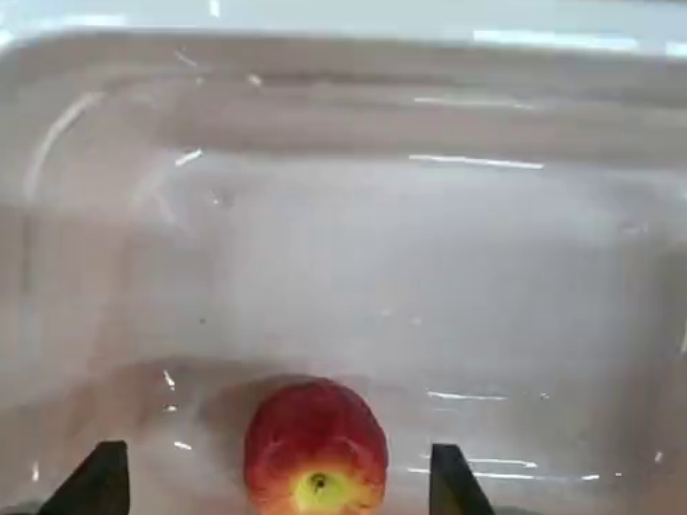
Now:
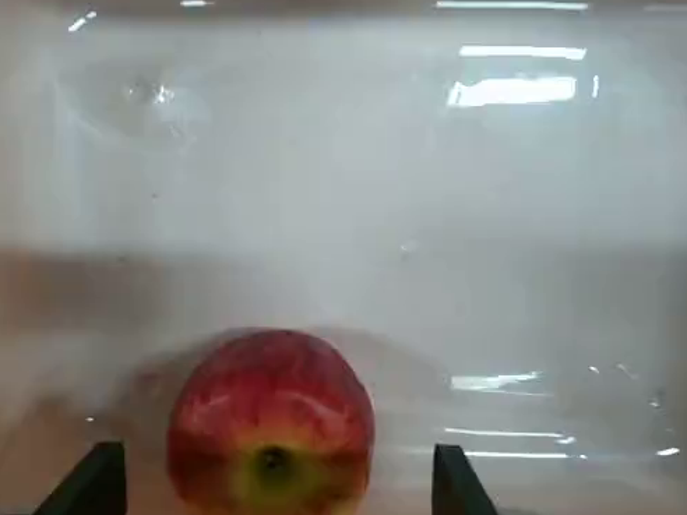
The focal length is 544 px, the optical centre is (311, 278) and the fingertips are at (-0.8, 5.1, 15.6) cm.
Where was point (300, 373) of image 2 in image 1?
[343, 422]
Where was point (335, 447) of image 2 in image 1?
[365, 474]
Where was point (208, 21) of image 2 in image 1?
[269, 157]
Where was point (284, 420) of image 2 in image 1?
[332, 455]
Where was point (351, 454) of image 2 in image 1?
[375, 478]
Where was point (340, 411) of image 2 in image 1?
[369, 449]
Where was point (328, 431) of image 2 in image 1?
[361, 463]
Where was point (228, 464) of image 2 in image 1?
[290, 483]
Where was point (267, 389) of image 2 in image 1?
[321, 434]
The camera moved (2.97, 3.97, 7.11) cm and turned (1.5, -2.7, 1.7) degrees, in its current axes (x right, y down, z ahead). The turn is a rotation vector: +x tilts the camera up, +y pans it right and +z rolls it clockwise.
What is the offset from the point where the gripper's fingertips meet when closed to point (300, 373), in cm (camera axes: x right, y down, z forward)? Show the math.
Match in image 1: (343, 422)
Lens distortion: small
With the camera's turn undone = (343, 422) rotated by (-1.5, 2.7, -1.7) degrees = (374, 437)
Parallax in x = 374 - 300 = 74 px
Pixels from centre = 374 - 311 = 63 px
Depth = (focal length * move right - pixels from centre * move ahead) / parallax = (544 * 2.97 - 63 * 7.11) / 74 = (1615.68 - 447.93) / 74 = 1167.75 / 74 = 15.8 cm
Right of the camera = (x - centre x) * depth / focal length = (300 - 311) * 15.8 / 544 = -0.3 cm
Down from the camera = (y - centre y) * depth / focal length = (373 - 278) * 15.8 / 544 = 2.8 cm
Offset = (right, down, depth) - fingertips = (-0.3, 2.8, 15.8) - (-0.8, 5.1, 15.6) = (0.5, -2.3, 0.2) cm
Between the fingers? no
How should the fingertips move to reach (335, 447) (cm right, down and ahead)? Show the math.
Match in image 1: (365, 474)
Lens distortion: small
With the camera's turn undone = (365, 474) rotated by (-1.5, 2.7, -1.7) degrees = (398, 489)
Parallax in x = 398 - 335 = 63 px
Pixels from centre = 398 - 311 = 87 px
Depth = (focal length * move right - pixels from centre * move ahead) / parallax = (544 * 2.97 - 87 * 7.11) / 63 = (1615.68 - 618.57) / 63 = 997.11 / 63 = 15.8 cm
Right of the camera = (x - centre x) * depth / focal length = (335 - 311) * 15.8 / 544 = 0.7 cm
Down from the camera = (y - centre y) * depth / focal length = (447 - 278) * 15.8 / 544 = 4.9 cm
Offset = (right, down, depth) - fingertips = (0.7, 4.9, 15.8) - (-0.8, 5.1, 15.6) = (1.5, -0.2, 0.2) cm
Between the fingers? yes
